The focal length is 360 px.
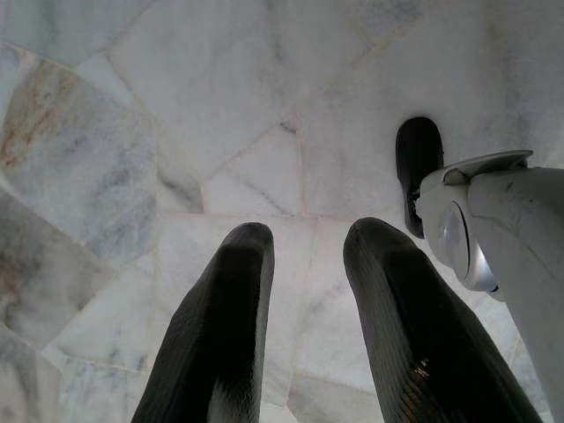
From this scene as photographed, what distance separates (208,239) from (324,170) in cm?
26.8

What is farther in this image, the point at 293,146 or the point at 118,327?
the point at 118,327

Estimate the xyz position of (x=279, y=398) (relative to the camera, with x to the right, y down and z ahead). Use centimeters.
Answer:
(-1.1, 39.4, 75.0)

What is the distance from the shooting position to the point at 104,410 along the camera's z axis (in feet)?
2.88

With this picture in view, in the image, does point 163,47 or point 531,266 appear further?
point 163,47

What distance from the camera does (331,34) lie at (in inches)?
23.98

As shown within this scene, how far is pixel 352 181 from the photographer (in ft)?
2.09

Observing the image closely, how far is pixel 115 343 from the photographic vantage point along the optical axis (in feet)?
2.73

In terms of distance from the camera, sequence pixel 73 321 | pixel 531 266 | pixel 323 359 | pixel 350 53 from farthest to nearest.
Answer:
1. pixel 73 321
2. pixel 323 359
3. pixel 350 53
4. pixel 531 266

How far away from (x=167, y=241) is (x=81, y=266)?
239 millimetres

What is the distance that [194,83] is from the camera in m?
0.66

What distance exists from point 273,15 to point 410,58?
0.24m

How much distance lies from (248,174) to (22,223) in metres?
0.56

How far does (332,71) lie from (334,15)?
0.303 ft

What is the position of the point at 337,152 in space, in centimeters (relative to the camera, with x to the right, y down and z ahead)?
(9.2, -10.3, 63.2)

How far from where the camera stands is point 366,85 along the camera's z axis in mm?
605

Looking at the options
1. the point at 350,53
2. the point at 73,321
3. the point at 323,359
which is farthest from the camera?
the point at 73,321

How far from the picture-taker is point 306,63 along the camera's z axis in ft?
2.02

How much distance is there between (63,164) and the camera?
76.1 centimetres

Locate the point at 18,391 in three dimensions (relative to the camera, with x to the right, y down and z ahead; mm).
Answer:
(-691, 469, 929)

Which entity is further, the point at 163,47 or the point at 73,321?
the point at 73,321

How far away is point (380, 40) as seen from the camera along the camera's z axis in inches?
23.43

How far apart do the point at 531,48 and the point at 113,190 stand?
2.604ft
